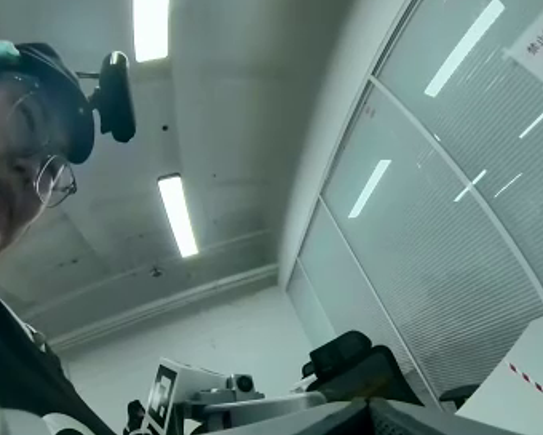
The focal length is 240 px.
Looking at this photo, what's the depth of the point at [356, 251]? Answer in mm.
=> 1797 millimeters
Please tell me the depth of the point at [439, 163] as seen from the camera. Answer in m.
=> 1.030 meters
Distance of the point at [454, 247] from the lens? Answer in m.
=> 0.972 meters
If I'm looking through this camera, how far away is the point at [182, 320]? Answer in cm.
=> 351.7 centimeters
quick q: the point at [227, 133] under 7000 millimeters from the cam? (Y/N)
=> Y
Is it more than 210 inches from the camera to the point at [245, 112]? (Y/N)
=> N
